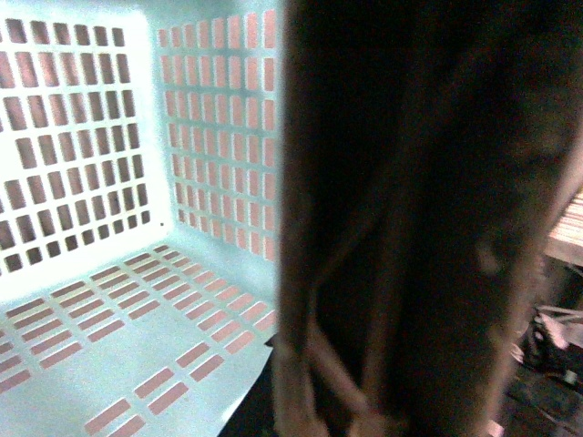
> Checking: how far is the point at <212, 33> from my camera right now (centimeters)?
25.3 centimeters
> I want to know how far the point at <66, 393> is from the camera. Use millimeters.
219 millimeters
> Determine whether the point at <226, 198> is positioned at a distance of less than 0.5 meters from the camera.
yes
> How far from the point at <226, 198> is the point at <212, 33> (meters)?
0.123 meters
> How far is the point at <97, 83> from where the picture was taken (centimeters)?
27.4 centimeters
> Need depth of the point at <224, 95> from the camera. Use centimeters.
26.7 centimeters
